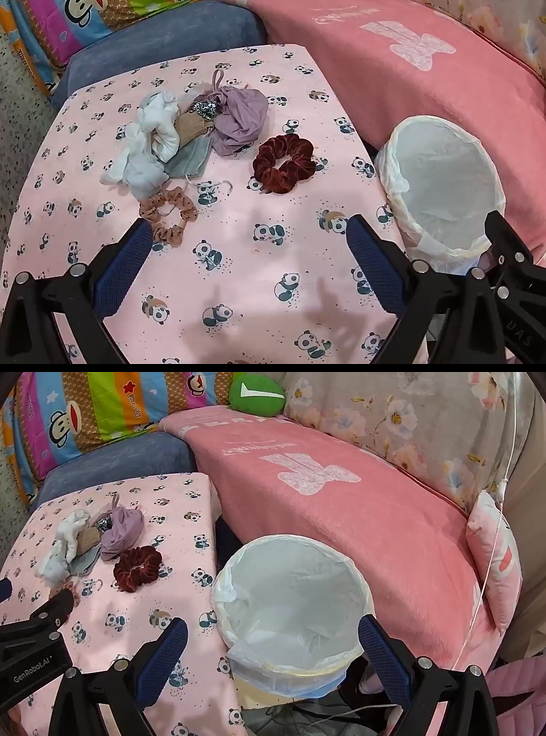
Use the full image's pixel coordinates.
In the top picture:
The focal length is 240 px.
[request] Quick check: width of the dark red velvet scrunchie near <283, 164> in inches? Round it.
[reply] 3 in
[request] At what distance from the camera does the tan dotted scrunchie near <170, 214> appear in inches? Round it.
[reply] 11 in
